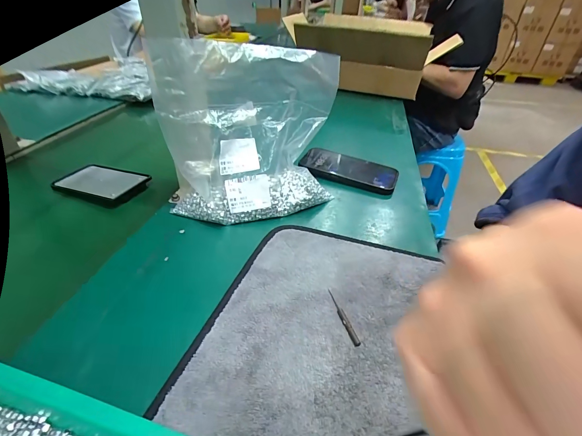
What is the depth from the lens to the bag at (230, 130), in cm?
35.2
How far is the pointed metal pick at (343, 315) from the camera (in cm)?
27.3
